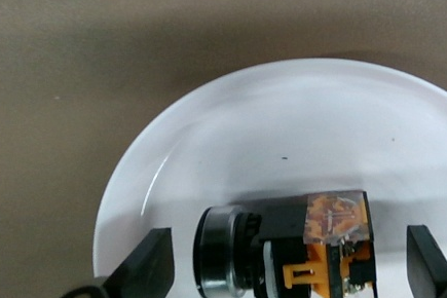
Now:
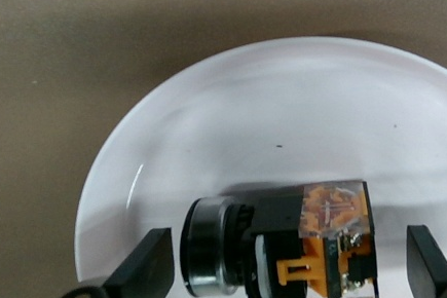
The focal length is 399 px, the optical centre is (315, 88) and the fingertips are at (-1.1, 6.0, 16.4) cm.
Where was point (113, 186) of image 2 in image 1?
[129, 196]
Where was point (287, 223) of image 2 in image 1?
[293, 230]
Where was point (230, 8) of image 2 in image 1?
[239, 29]
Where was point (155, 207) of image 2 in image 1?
[168, 214]
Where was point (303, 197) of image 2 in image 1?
[307, 206]
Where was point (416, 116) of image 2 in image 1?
[412, 130]
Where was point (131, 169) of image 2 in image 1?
[145, 179]
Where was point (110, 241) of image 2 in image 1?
[125, 247]
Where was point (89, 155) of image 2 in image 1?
[107, 167]
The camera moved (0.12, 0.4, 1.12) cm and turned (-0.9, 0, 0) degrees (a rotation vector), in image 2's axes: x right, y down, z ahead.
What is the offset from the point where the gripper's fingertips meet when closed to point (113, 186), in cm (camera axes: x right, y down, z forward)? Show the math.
Same point in image 1: (129, 196)
Lens distortion: small
With the camera's turn undone = (129, 196) rotated by (0.9, 0, 0) degrees = (130, 189)
Disparity in x = 130 - 113 = 17 px
Pixels from centre = 130 - 315 = -185 px
Depth = (focal length × move right - pixels from centre × move ahead) / disparity = (399 × 0.12 - (-185) × 1.12) / 17 = (47.88 - (-207.2)) / 17 = 255.08 / 17 = 15.0 cm
Right of the camera = (x - centre x) × depth / focal length = (113 - 315) × 15.0 / 399 = -7.6 cm
Down from the camera = (y - centre y) × depth / focal length = (186 - 88) × 15.0 / 399 = 3.7 cm
Offset = (right, down, depth) - fingertips = (-7.6, 3.7, 15.0) - (-1.1, 6.0, 16.4) = (-6.5, -2.3, -1.4) cm
Between the fingers? no
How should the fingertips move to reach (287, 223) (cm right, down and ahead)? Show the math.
Same point in image 1: (293, 230)
Lens distortion: small
With the camera's turn undone = (293, 230) rotated by (0.9, 0, 0) degrees = (293, 223)
Disparity in x = 293 - 287 = 6 px, too small to triangulate
Depth by eye ≈ 13.3 cm
Right of the camera = (x - centre x) × depth / focal length = (287 - 315) × 13.3 / 399 = -0.9 cm
Down from the camera = (y - centre y) × depth / focal length = (223 - 88) × 13.3 / 399 = 4.5 cm
Offset = (right, down, depth) - fingertips = (-0.9, 4.5, 13.3) - (-1.1, 6.0, 16.4) = (0.2, -1.5, -3.1) cm
Between the fingers? no
